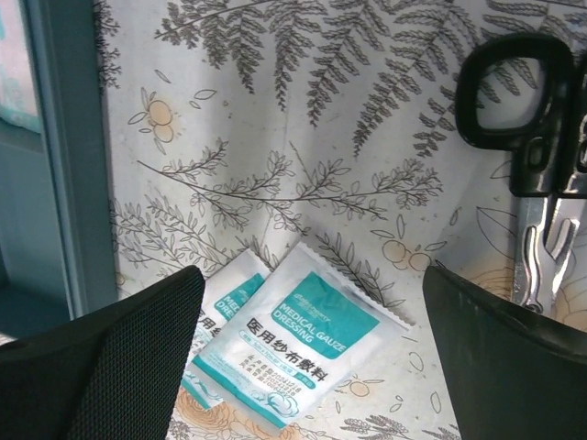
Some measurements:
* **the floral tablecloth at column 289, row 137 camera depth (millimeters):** 144
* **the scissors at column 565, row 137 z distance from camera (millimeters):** 112
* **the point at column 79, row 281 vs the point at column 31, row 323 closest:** point at column 79, row 281
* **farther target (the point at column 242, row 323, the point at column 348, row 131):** point at column 242, row 323
